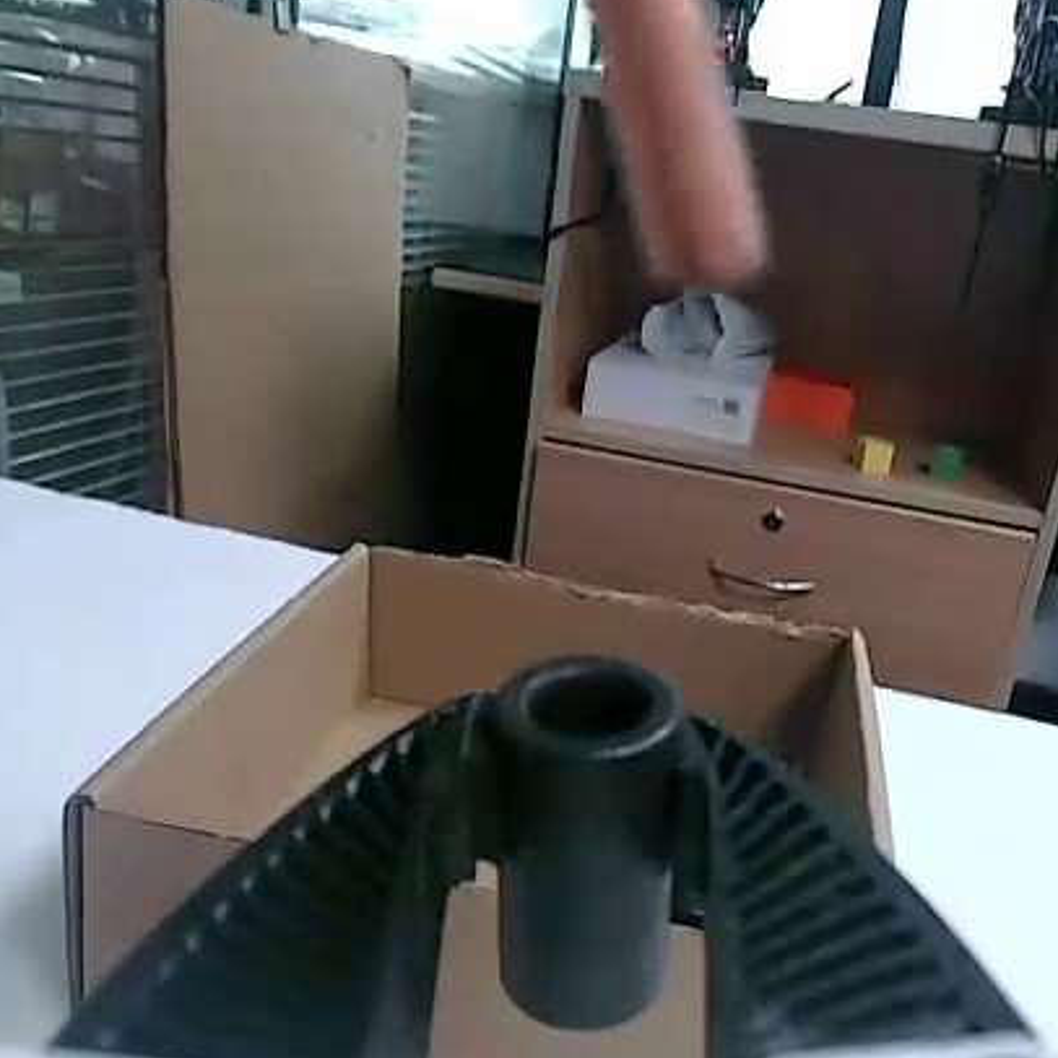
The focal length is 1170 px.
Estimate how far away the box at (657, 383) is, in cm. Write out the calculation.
Physical size ~ 16.2 cm
Edge pixels: (589, 371), (760, 402)
Size in the image = sqrt((760 - 589)**2 + (402 - 371)**2) = 174 px
Distance = focal length * physical size / size in the image = 1170 * 16.2 / 174 = 108.9 cm
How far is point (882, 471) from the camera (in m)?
1.06
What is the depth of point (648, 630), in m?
0.33
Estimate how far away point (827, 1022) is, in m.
0.08
